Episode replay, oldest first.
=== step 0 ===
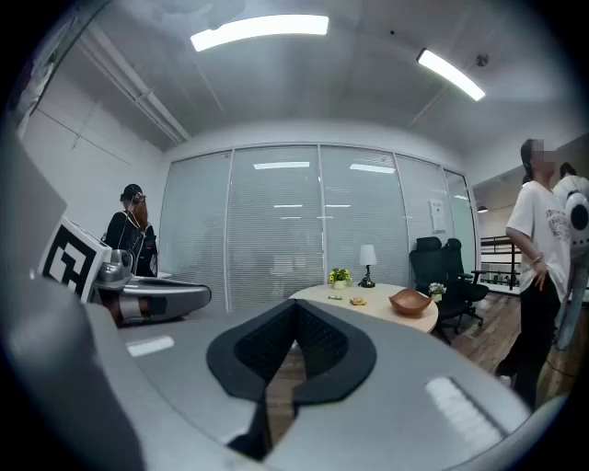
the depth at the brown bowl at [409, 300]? 0.61 m
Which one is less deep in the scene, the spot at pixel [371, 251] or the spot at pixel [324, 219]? the spot at pixel [371, 251]
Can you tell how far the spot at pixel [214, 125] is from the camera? 1.60 m
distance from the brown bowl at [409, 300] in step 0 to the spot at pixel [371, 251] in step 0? 0.56 m
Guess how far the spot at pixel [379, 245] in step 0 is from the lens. 1.44 m
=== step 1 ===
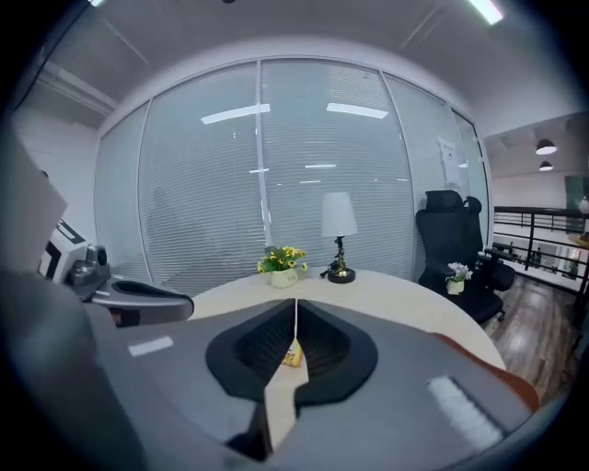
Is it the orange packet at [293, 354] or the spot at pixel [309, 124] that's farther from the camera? the spot at pixel [309, 124]
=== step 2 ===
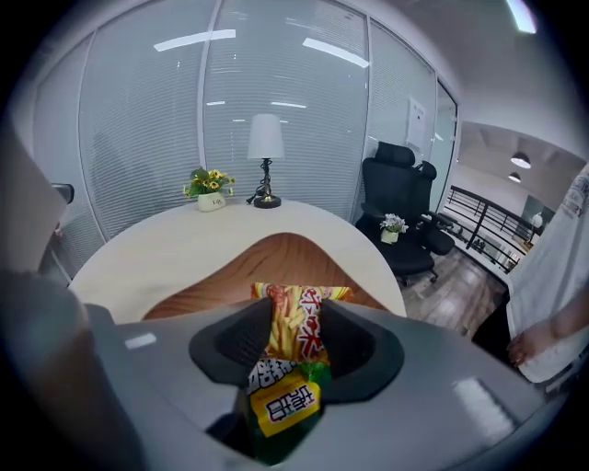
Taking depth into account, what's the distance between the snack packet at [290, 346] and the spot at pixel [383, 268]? 0.28 m
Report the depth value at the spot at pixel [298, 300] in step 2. 0.10 m
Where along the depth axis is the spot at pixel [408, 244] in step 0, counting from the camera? 1.43 m
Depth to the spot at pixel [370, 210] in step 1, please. 0.85 m
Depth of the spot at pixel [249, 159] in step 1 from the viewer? 0.78 m
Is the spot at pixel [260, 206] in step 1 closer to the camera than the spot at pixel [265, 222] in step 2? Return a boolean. false
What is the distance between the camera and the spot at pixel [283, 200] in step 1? 0.81 m
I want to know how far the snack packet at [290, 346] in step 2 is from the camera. 0.09 m
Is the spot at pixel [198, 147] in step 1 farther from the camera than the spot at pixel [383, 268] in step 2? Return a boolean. true
